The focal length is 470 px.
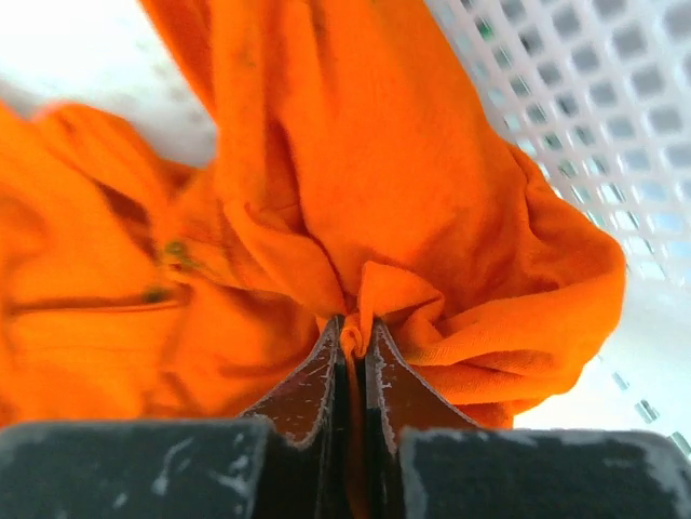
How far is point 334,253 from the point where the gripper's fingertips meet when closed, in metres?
0.026

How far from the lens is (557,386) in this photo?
0.147 m

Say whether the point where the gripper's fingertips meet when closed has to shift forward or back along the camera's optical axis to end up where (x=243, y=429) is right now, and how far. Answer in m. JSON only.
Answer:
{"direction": "back", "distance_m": 0.115}

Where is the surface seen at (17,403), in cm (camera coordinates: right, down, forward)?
(-12.5, 5.5, 18.3)

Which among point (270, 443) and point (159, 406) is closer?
point (270, 443)

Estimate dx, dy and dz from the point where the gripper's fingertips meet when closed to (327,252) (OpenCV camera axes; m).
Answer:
(-0.010, -0.024, 0.008)

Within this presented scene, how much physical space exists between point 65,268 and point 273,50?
0.112m

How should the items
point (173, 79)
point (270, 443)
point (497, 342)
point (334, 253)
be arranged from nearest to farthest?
point (270, 443), point (497, 342), point (334, 253), point (173, 79)

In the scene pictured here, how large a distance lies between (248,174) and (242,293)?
0.157ft

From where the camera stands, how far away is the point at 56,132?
172 mm

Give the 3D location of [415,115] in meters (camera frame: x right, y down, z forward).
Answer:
(0.024, -0.048, 0.156)

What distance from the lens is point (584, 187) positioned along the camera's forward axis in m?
0.179

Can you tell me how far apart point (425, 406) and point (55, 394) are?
0.166 meters

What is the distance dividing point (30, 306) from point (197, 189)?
79 mm

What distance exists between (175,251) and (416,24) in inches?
4.63

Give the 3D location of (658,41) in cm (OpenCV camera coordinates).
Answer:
(8.2, -5.7, 11.7)

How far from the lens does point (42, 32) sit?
6.65 inches

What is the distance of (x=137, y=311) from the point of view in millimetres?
181

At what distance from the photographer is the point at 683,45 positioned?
11.3cm

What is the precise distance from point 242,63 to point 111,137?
5.8 cm

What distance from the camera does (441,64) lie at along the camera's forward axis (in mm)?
160

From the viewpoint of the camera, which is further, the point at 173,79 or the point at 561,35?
the point at 173,79

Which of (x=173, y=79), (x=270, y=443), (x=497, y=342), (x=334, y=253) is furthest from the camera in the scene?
(x=173, y=79)

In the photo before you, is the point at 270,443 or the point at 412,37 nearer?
the point at 270,443

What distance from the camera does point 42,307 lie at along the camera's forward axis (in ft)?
0.601

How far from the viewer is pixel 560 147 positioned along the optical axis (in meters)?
0.174

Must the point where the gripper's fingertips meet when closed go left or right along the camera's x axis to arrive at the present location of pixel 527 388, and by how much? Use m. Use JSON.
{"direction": "right", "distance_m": 0.053}
